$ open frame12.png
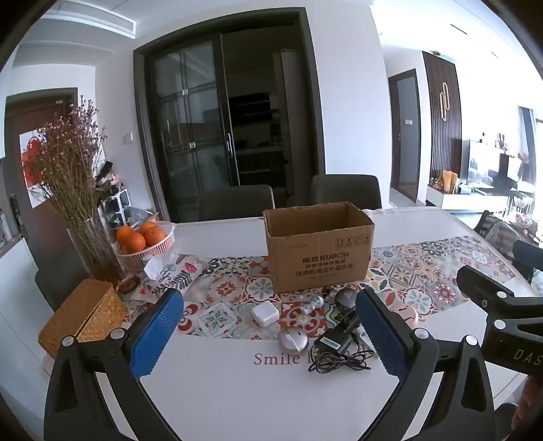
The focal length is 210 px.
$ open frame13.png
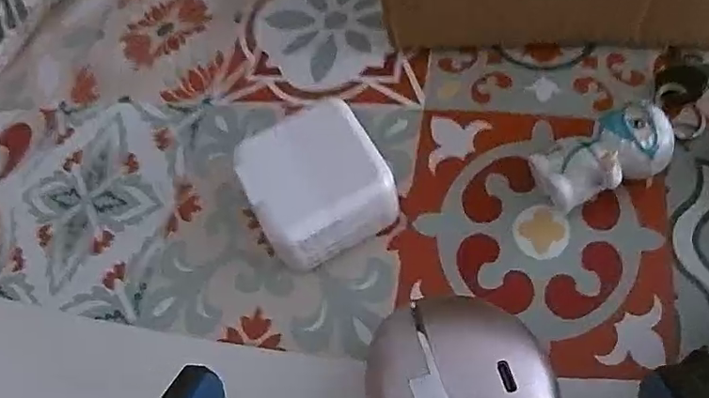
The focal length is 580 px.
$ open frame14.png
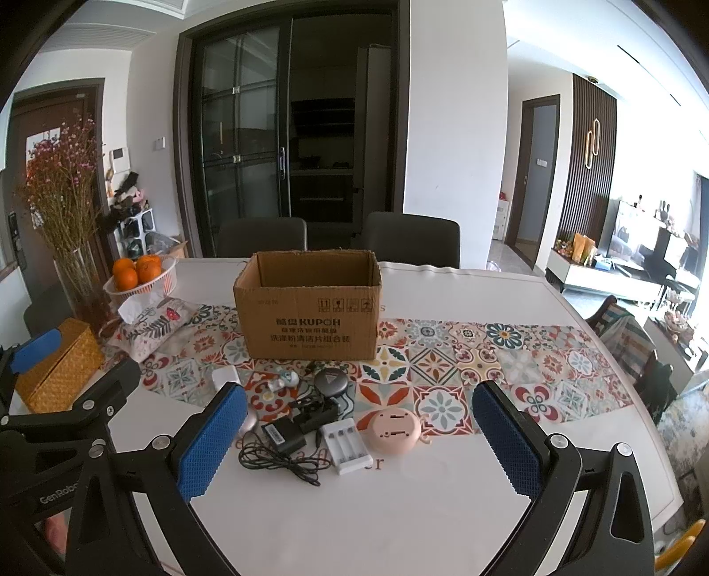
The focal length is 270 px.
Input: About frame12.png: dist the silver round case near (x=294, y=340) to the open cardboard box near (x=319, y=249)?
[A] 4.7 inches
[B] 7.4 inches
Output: B
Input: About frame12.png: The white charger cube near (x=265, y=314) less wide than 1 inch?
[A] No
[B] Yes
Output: A
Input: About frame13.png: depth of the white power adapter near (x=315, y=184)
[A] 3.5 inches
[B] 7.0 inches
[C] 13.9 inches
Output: B
